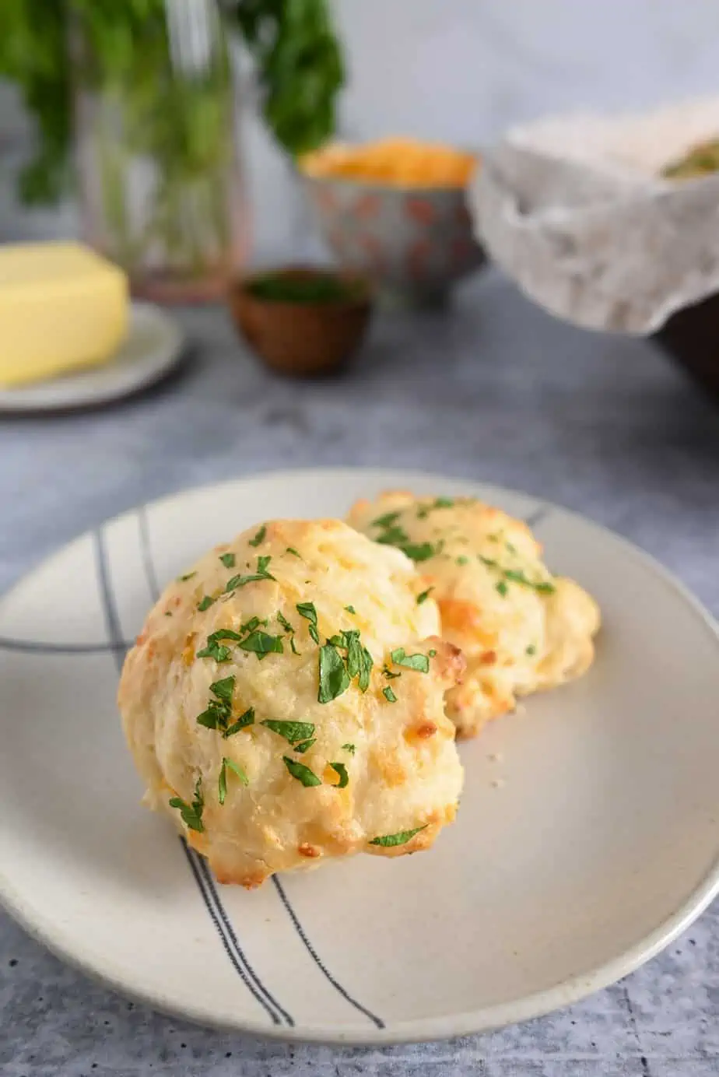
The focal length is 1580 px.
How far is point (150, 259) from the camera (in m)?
0.876
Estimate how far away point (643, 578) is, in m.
0.522
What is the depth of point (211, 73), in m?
0.806
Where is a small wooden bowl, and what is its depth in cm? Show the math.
Position in the image: (303, 321)
Endpoints: (233, 319), (367, 322)
Span in the image = √((367 − 233)² + (322 − 319)²) = 134 px
Real span ≈ 6.4 cm
Distance from the camera = focal length × real span / span in the image = 1580 × 6.4 / 134 = 75.5 cm
